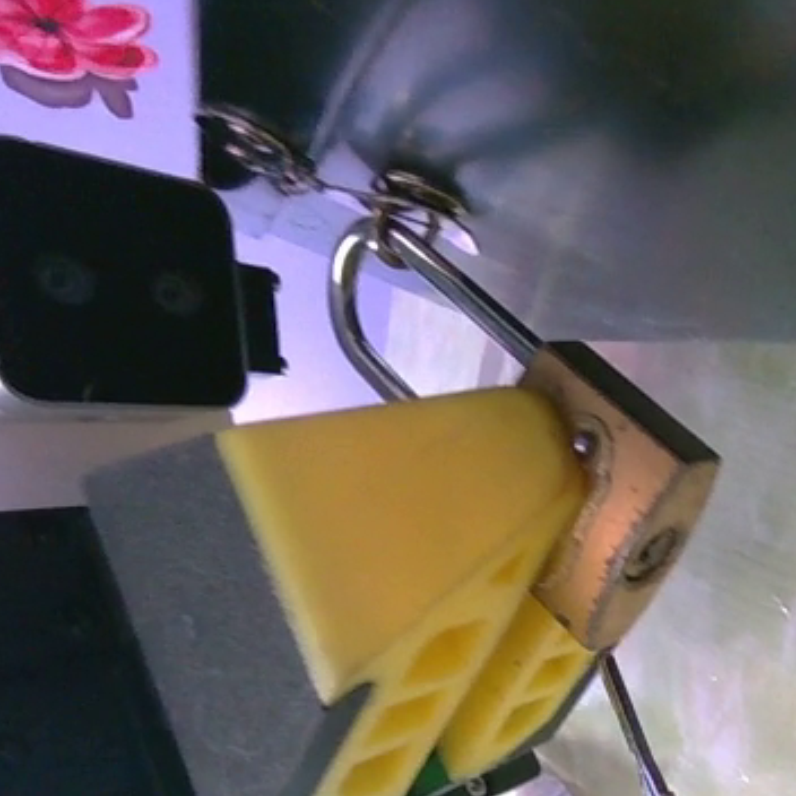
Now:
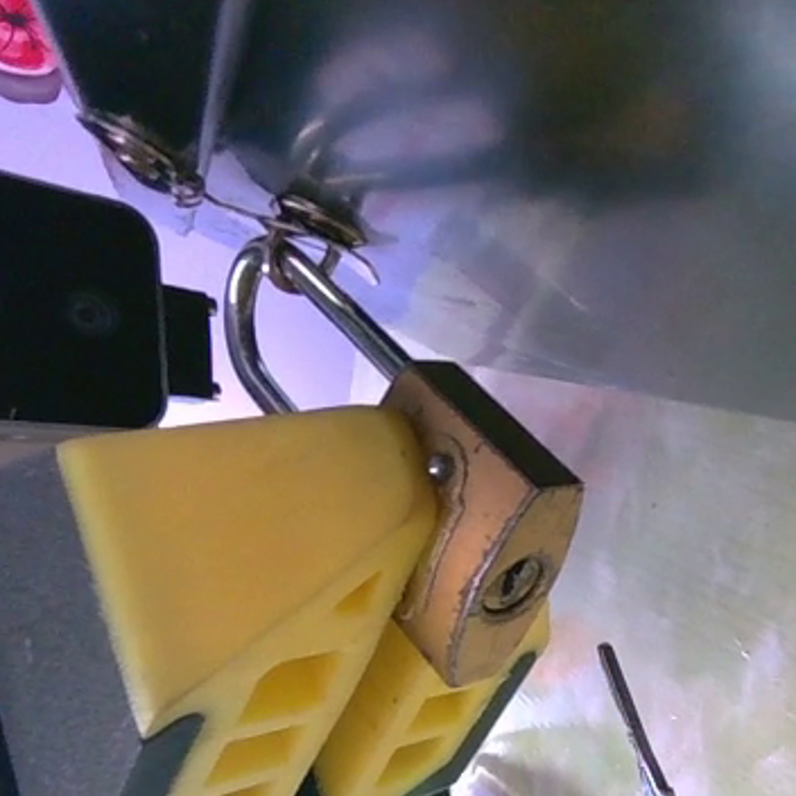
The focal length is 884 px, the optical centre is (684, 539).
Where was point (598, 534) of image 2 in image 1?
hidden
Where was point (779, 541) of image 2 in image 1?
out of view
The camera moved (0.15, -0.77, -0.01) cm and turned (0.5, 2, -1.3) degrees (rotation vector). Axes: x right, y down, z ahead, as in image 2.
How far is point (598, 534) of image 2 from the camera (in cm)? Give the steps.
Same point in image 1: hidden, so can't triangulate
Depth by eye ≈ 26.1 cm
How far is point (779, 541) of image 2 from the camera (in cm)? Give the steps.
Same point in image 1: out of view, so can't triangulate
Depth by eye ≈ 18.7 cm
